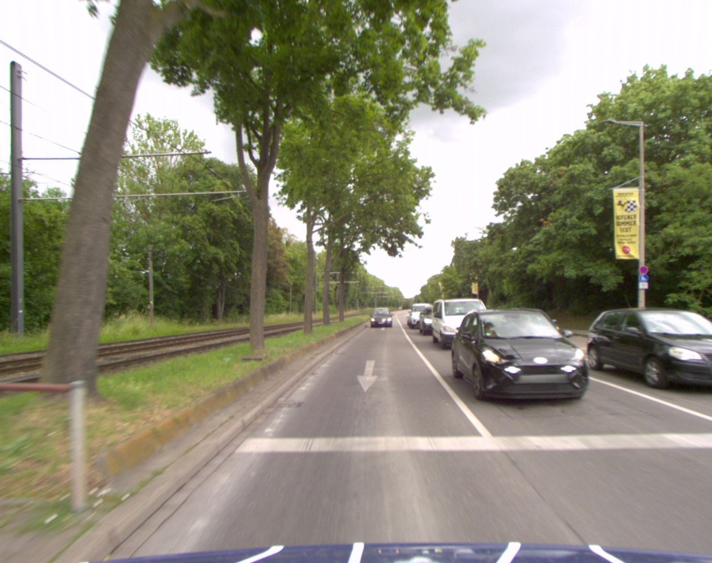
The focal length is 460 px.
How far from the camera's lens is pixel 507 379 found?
6777mm

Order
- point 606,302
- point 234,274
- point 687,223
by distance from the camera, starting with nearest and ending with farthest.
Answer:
1. point 687,223
2. point 606,302
3. point 234,274

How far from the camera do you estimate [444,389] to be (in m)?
8.97

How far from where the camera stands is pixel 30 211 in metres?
20.6

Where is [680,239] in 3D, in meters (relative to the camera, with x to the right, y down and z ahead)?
(17.60, -2.21, 25.11)

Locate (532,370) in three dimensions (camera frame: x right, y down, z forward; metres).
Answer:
(2.61, 1.33, 6.70)

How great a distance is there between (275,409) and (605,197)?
80.9ft

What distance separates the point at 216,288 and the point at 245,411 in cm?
3284

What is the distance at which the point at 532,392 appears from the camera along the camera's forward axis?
6697 mm

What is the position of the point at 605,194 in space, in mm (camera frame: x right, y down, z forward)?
(13899, -4774, 25975)

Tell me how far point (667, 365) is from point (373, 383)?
17.7 ft

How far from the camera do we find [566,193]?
90.8 ft

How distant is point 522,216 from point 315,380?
31321 mm

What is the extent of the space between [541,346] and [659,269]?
2291 centimetres

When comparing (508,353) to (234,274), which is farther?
(234,274)

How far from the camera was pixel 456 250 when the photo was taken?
66.6 m

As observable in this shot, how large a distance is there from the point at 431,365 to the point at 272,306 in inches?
1798

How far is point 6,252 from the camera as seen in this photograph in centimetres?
2127

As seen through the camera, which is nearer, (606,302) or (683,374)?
(683,374)

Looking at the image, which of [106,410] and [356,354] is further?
[356,354]

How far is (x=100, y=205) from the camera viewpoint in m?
5.34

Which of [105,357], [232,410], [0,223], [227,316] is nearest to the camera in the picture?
[232,410]

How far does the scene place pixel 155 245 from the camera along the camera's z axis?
108ft
